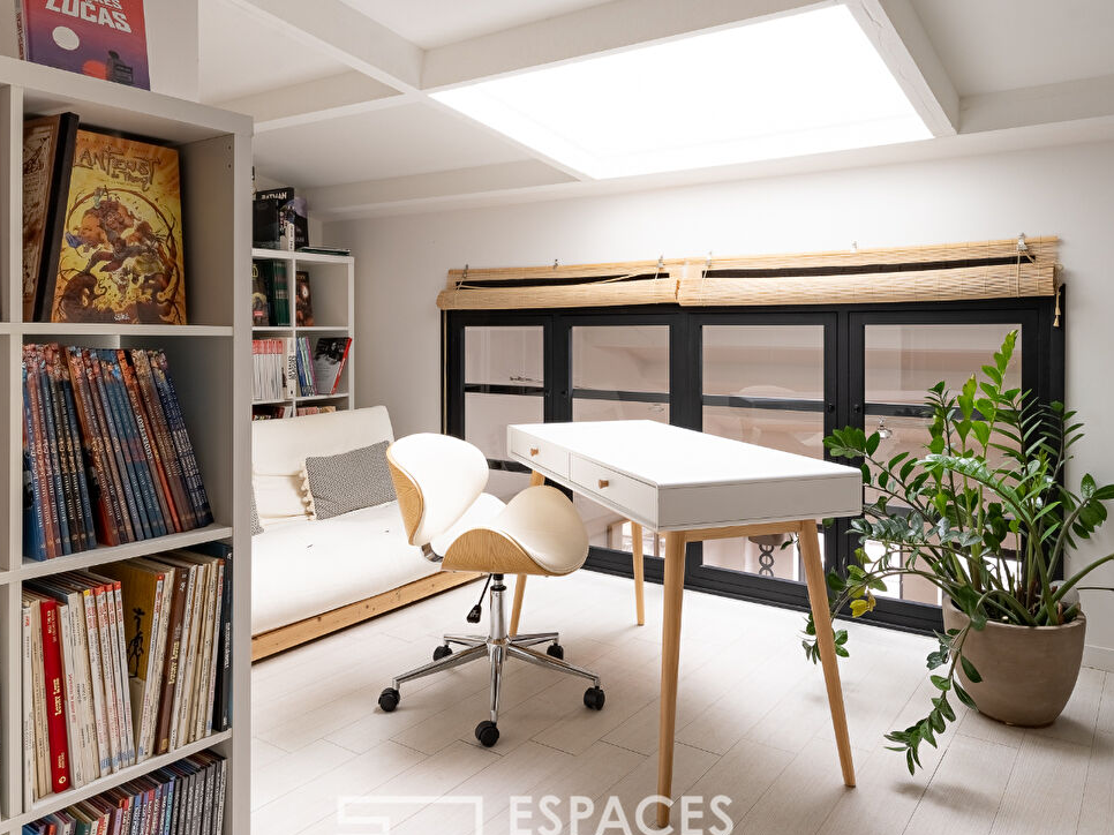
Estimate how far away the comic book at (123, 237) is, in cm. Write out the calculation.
Edge pixels: (114, 134), (114, 322)
True span ≈ 32.9 cm
Span in pixels = 322 - 134 = 188 px
Focal length ≈ 880 px
Distance = focal length · true span / span in pixels = 880 · 32.9 / 188 = 154.0 cm
